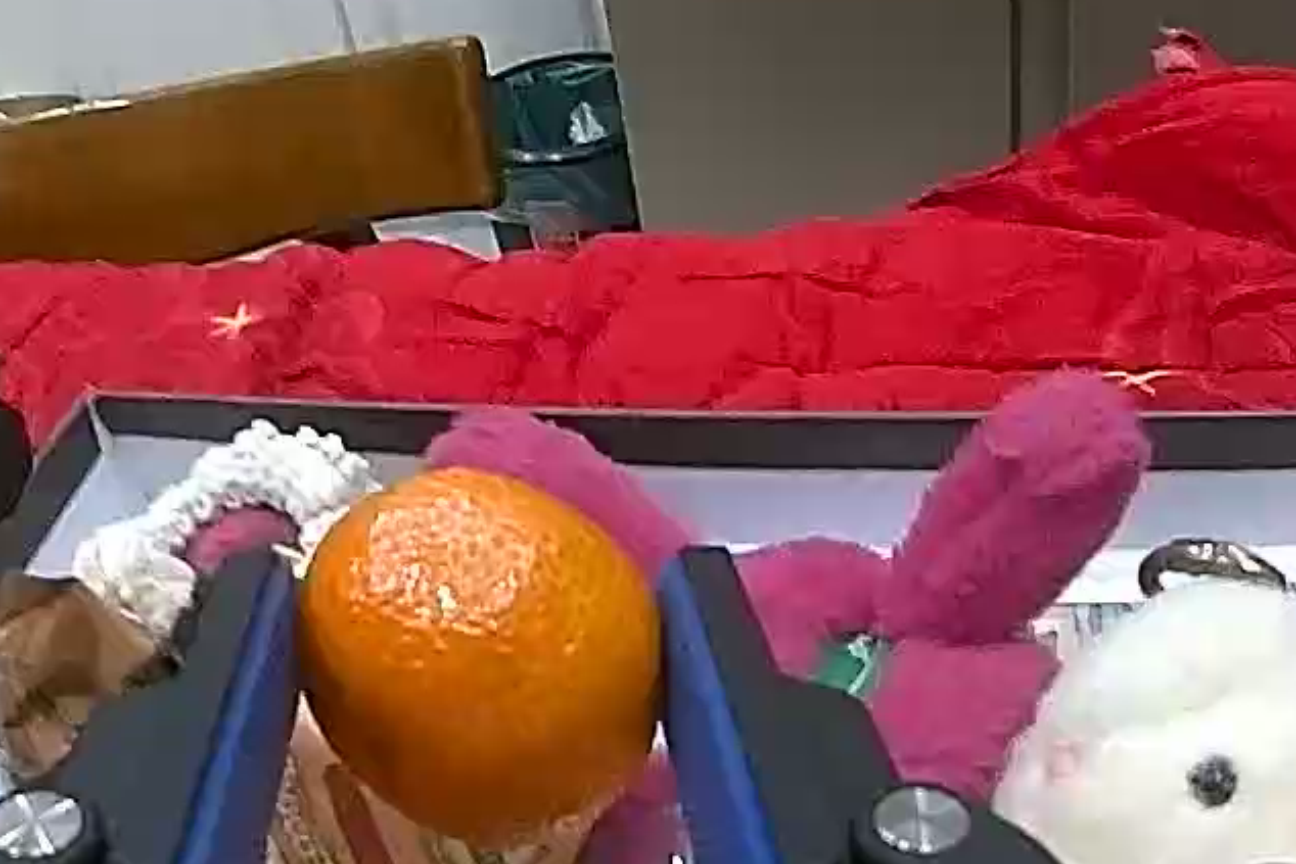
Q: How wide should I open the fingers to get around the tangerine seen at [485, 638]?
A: 3 cm.
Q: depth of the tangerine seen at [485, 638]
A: 10 cm.
